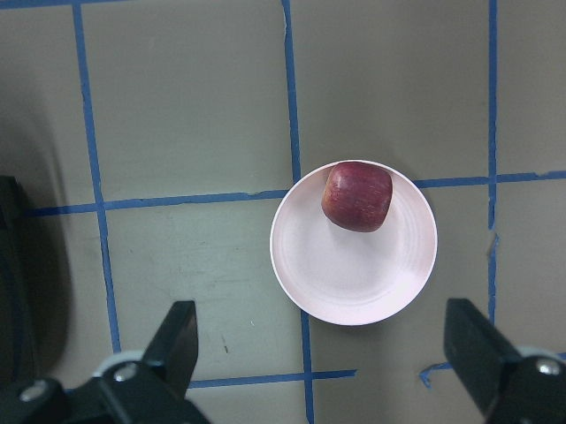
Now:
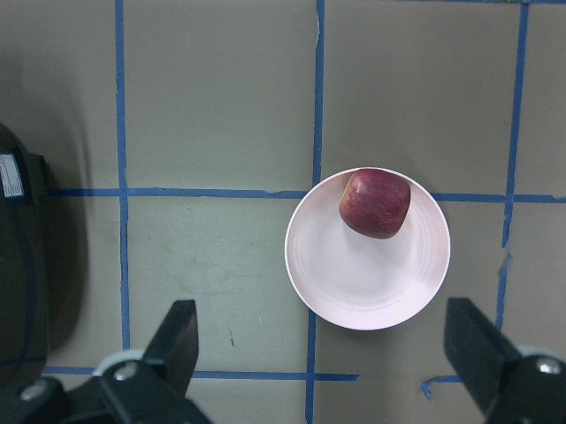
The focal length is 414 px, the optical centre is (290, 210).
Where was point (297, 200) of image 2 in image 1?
[279, 200]
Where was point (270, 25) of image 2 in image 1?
[235, 22]
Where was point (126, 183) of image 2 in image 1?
[102, 197]
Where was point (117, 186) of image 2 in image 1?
[93, 201]
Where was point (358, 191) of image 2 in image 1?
[339, 186]
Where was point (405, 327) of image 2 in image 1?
[398, 317]
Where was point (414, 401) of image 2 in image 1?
[414, 390]
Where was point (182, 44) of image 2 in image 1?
[146, 49]
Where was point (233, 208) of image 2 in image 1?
[214, 214]
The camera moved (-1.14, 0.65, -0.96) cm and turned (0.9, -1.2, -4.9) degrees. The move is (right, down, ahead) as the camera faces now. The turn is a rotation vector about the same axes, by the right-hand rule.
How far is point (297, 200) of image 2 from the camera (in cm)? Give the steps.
Match in image 1: (279, 200)
Lens distortion: small
Without the rotation = (279, 200) rotated by (-0.9, 1.2, 4.9) degrees = (288, 206)
Parallax in x = 288 − 297 = -9 px, too small to triangulate
Depth ≈ 51.6 cm
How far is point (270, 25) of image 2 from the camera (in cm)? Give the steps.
Match in image 1: (235, 22)
Lens distortion: small
Without the rotation = (235, 22) rotated by (-0.9, 1.2, 4.9) degrees = (260, 27)
Parallax in x = 260 − 270 = -10 px
Pixels from centre = 260 − 290 = -30 px
Depth = (focal length × move right − pixels from centre × move ahead) ÷ parallax = (414 × (-1.14) − (-30) × (-0.96)) ÷ (-10) = (-471.96 − 28.8) ÷ (-10) = -500.76 ÷ (-10) = 50.1 cm
